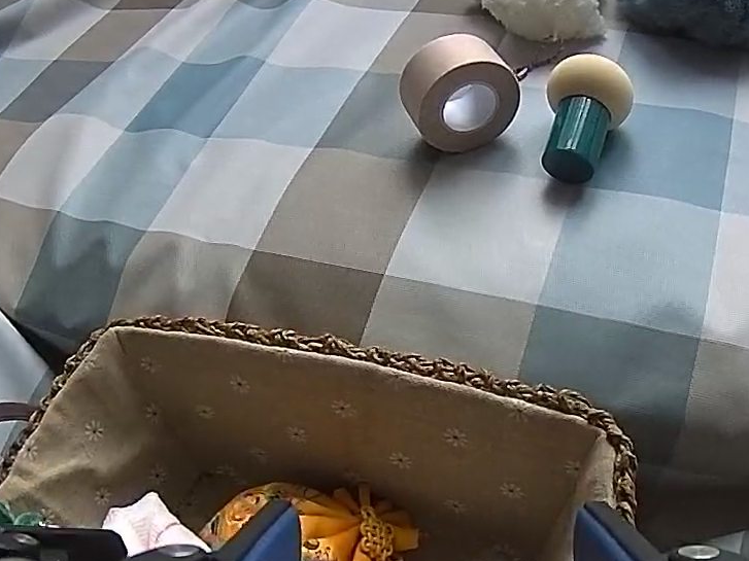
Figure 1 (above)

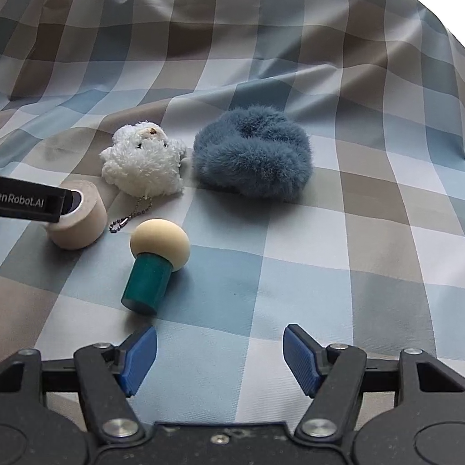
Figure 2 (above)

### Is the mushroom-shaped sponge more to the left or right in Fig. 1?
Right

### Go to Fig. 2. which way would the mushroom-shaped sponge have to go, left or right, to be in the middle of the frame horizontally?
Right

